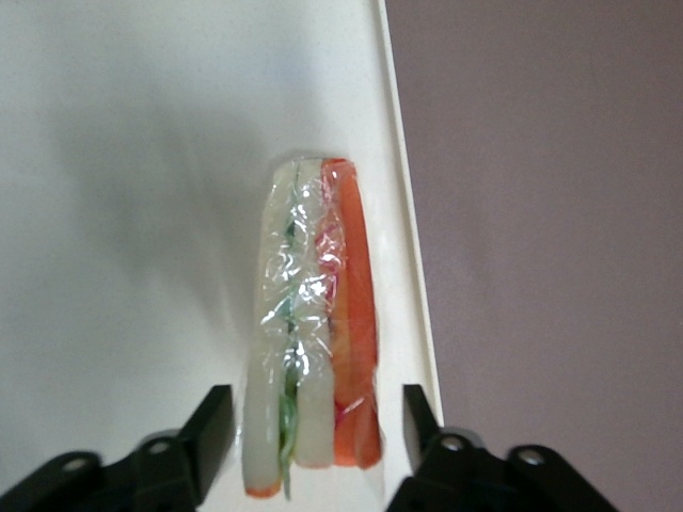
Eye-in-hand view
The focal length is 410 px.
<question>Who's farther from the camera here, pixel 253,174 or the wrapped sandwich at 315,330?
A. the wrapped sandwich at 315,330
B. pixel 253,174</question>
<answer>B</answer>
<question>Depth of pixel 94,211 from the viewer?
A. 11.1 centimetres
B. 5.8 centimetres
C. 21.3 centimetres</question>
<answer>C</answer>
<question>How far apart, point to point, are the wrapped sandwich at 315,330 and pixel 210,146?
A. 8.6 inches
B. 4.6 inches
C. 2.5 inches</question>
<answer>B</answer>
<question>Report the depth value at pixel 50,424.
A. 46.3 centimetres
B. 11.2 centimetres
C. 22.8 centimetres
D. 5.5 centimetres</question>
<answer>C</answer>
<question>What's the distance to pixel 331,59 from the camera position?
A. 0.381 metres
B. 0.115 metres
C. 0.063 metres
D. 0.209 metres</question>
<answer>D</answer>
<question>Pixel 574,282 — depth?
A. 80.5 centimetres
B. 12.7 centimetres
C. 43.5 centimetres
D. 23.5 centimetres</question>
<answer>D</answer>
